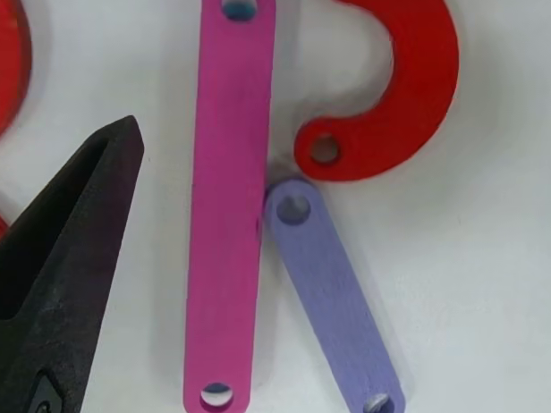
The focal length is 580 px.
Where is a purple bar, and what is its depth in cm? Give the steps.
Location: (336, 307)
Opposite edges: (307, 317), (363, 292)
Size in pixels = √((363 - 307)² + (317 - 292)²) = 61 px
Actual size ≈ 1.9 cm
Depth = focal length · actual size / size in pixels = 580 · 1.9 / 61 = 18.1 cm
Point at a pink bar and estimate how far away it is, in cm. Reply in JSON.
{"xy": [229, 198], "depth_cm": 15.9}
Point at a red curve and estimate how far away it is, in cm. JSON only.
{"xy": [399, 65], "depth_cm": 16.5}
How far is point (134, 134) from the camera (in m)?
0.12
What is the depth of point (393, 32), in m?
0.16
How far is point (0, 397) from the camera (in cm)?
6.5
